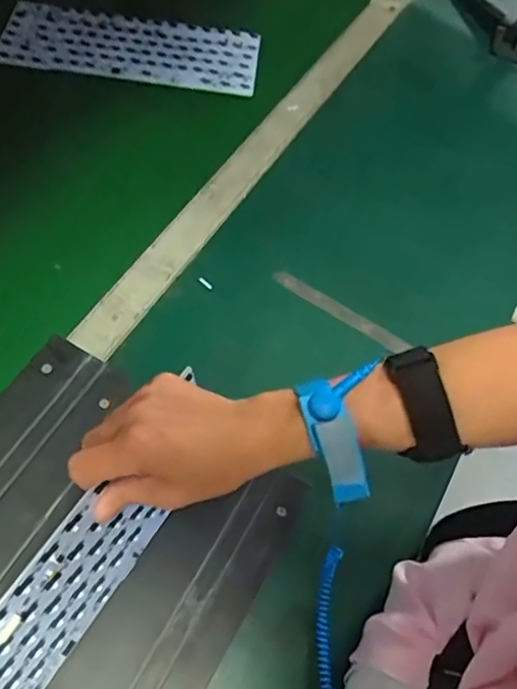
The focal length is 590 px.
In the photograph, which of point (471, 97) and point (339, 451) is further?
point (471, 97)

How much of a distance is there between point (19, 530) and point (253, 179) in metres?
0.424

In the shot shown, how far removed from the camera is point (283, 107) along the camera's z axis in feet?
2.264

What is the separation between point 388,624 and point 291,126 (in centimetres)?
52.3

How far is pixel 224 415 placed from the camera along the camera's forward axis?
0.323 metres

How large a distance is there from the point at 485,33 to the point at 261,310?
55.9cm

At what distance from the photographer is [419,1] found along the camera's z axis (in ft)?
2.735

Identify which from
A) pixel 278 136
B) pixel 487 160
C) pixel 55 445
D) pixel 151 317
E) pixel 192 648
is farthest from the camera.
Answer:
pixel 487 160

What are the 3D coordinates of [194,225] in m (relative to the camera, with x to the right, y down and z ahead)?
(-0.066, -0.122, 0.609)

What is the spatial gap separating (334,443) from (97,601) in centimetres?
20.5

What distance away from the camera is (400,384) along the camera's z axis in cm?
32.0

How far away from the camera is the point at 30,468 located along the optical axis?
0.438m

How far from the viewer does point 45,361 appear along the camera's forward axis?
1.608 feet

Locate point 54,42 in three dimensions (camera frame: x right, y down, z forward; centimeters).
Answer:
(-25.3, -37.3, 72.5)

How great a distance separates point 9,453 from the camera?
1.427 feet

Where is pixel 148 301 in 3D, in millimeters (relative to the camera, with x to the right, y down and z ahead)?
(-103, -40, 541)

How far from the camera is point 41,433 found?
448mm

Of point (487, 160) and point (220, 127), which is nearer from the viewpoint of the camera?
point (220, 127)

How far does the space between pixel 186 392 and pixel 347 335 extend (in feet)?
0.831

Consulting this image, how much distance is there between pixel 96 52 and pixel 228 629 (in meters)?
0.662

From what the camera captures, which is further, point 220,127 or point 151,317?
point 220,127

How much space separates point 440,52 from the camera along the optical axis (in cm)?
77.8

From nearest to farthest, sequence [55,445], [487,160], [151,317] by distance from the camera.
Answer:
[55,445] → [151,317] → [487,160]
